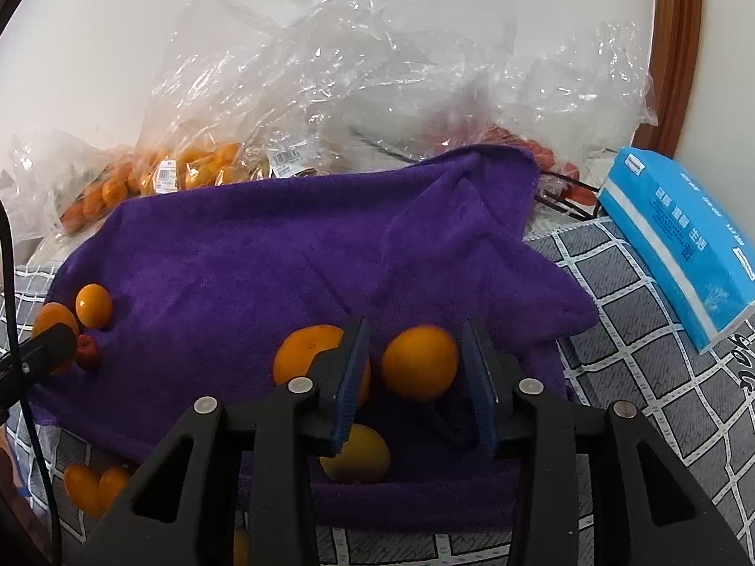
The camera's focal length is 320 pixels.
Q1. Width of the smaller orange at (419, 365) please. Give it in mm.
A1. 31 millimeters

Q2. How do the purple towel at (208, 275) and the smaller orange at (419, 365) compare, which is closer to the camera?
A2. the smaller orange

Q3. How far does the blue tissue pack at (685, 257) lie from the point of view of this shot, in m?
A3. 0.151 meters

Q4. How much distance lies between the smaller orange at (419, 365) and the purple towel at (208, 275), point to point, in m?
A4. 0.168 meters

